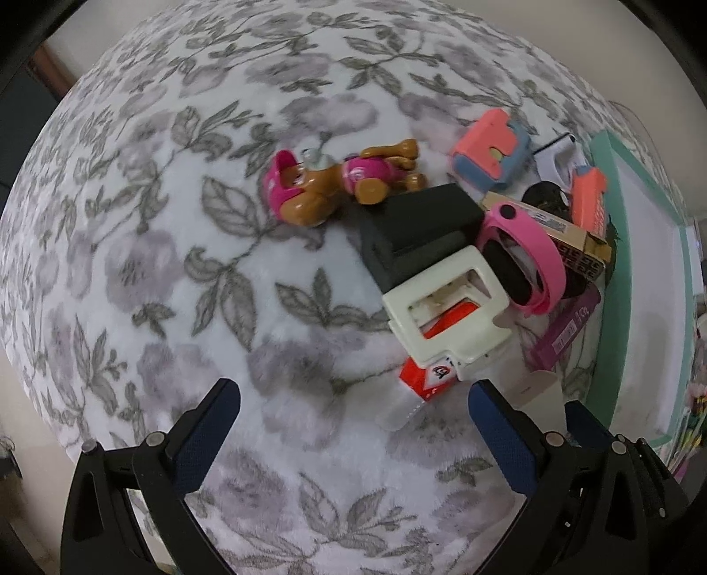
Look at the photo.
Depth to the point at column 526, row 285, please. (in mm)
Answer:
125 mm
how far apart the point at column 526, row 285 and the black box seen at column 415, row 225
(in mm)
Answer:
71 mm
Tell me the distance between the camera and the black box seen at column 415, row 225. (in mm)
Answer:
115 mm
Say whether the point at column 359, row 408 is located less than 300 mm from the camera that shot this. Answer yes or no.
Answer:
Yes
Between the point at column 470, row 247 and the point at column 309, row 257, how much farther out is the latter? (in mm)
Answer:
22 mm
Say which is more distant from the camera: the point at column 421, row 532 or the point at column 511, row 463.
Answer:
The point at column 421, row 532
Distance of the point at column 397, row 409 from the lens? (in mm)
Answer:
142 mm
